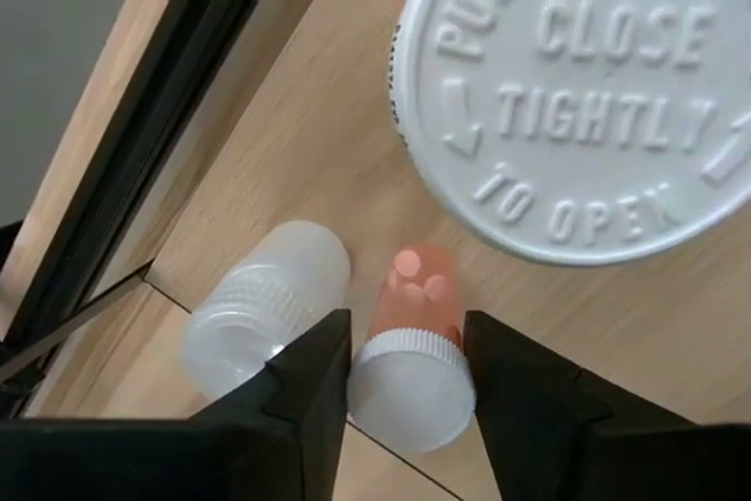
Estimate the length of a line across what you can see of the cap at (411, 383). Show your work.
True span ≈ 2.6 cm
Edges: (411, 329), (411, 452)
Span in pixels = 452 - 329 = 123 px
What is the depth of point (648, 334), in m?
0.192
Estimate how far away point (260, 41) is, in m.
0.170
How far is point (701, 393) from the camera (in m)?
0.199
